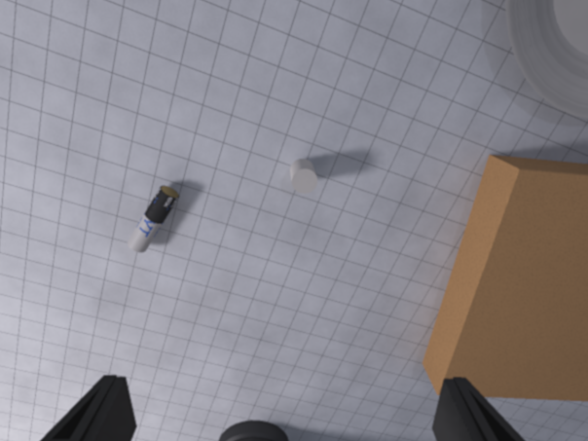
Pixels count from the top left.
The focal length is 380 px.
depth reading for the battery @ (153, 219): 13.1 in.
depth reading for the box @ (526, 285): 13.7 in.
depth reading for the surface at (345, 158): 13.3 in.
